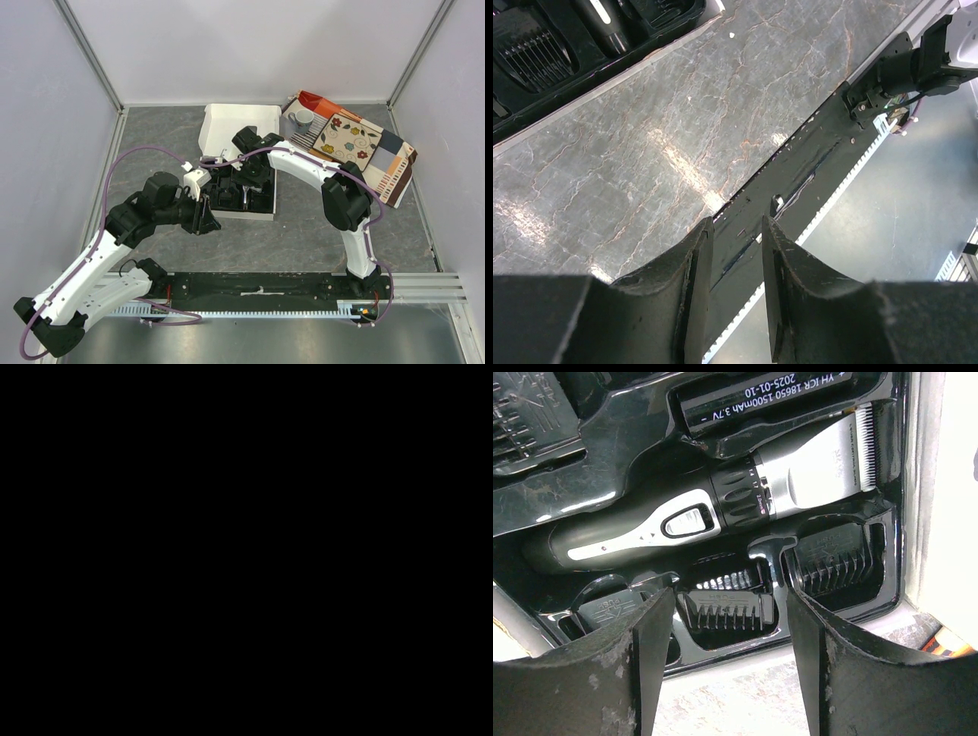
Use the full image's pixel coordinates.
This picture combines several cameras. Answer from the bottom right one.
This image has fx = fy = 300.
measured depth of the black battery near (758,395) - 11 centimeters
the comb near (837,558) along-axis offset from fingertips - 2 centimeters
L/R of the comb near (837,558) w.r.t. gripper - right
